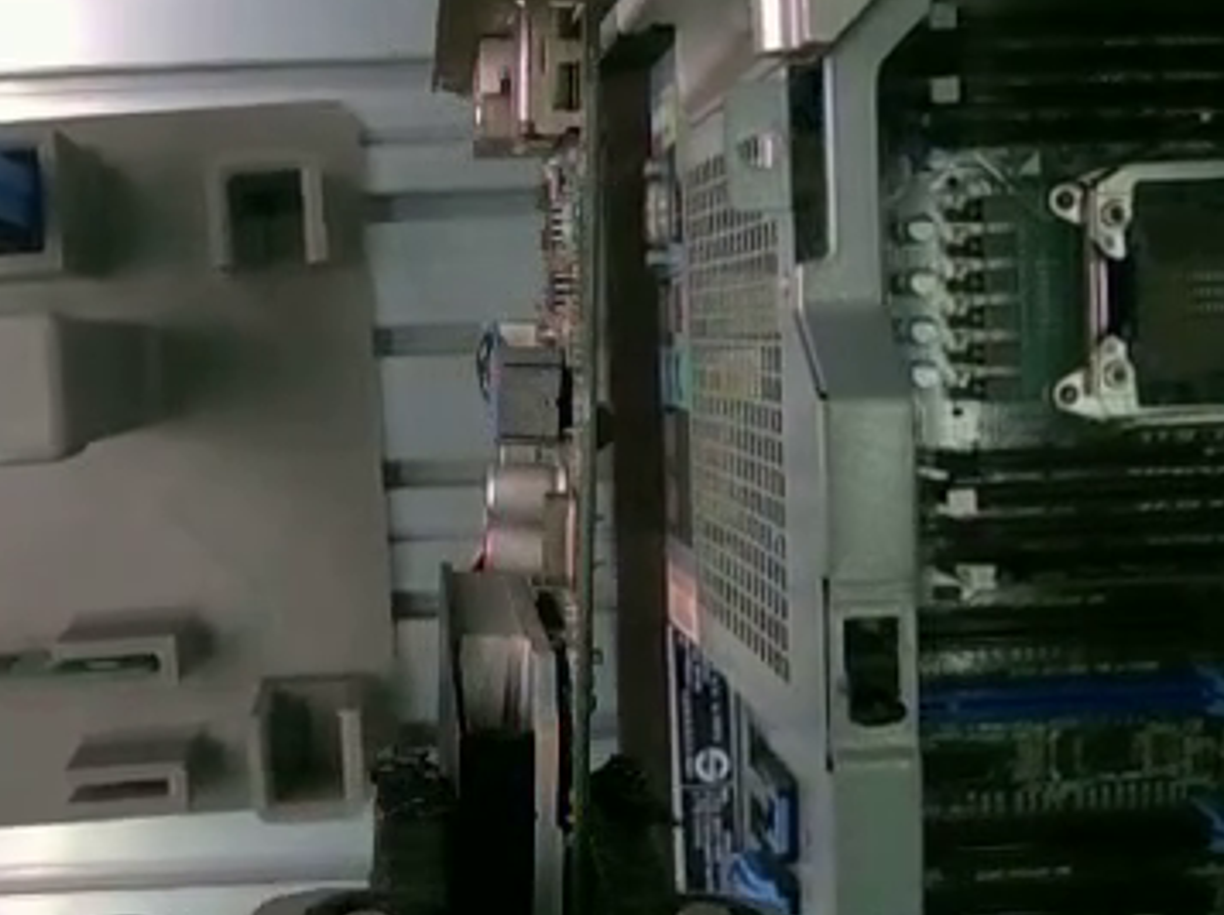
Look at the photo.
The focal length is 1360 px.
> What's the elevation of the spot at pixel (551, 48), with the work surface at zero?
10.2 inches
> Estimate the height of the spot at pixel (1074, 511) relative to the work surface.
0.7 inches
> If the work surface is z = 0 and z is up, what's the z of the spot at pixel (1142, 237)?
0.7 inches
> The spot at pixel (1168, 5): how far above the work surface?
0.8 inches
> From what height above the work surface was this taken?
15.9 inches
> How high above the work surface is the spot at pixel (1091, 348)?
0.7 inches
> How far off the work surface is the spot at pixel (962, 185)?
0.7 inches
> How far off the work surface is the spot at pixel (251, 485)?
0.0 inches
